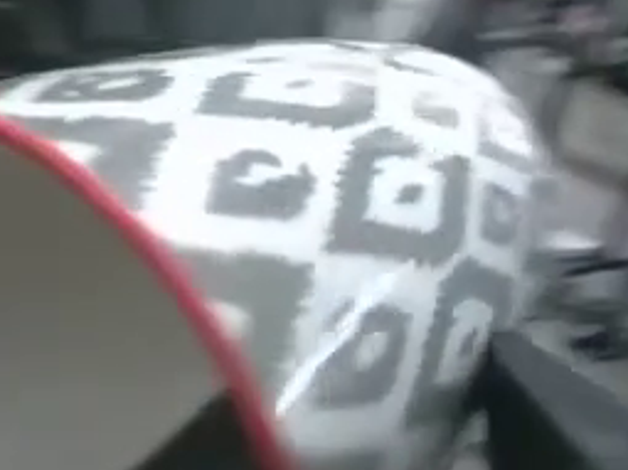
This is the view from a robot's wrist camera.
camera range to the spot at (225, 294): 7.9 cm
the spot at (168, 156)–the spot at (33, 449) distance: 6.5 cm
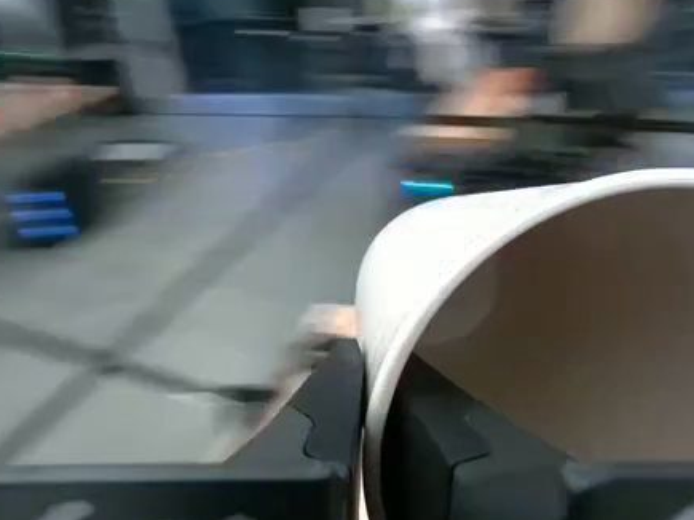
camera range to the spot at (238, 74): 477.3 cm
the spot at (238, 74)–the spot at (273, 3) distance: 69.2 cm
